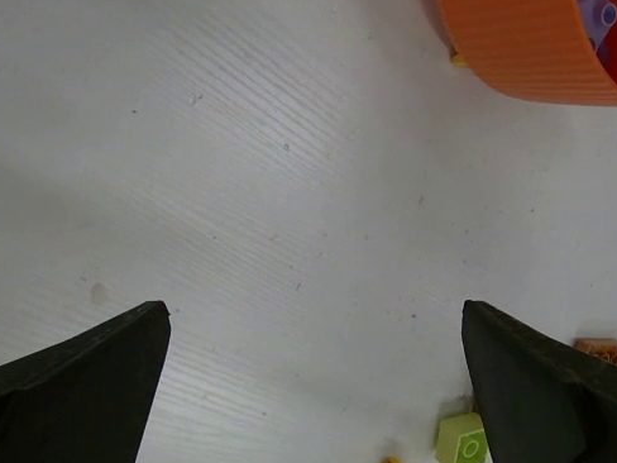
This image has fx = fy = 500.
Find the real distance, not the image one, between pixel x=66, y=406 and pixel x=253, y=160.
16.0 centimetres.

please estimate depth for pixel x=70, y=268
21.5 centimetres.

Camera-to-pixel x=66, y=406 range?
9.5 centimetres.

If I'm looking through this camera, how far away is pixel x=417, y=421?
33.0 centimetres.

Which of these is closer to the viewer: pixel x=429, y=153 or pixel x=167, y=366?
Pixel x=167, y=366.

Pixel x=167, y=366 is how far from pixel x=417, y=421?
18.0 centimetres.

